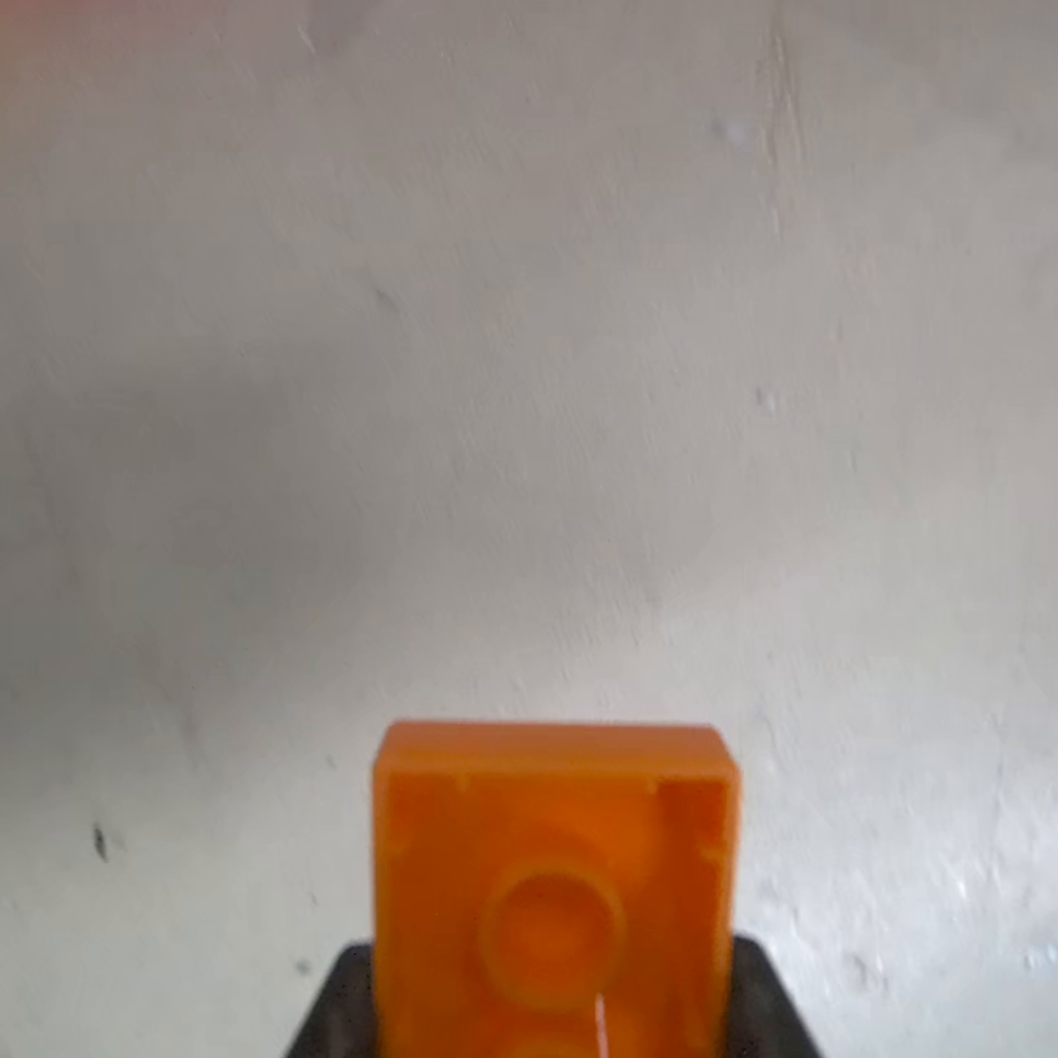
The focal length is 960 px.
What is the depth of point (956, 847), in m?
0.189
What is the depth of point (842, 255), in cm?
19.6
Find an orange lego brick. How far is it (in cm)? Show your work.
Position in the image: (552, 835)
Edge pixels: (377, 1022), (723, 1022)
Apparent size = 723 - 377 = 346 px
Actual size ≈ 2.6 cm
Depth = focal length × actual size / apparent size = 960 × 2.6 / 346 = 7.2 cm
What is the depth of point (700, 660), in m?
0.193
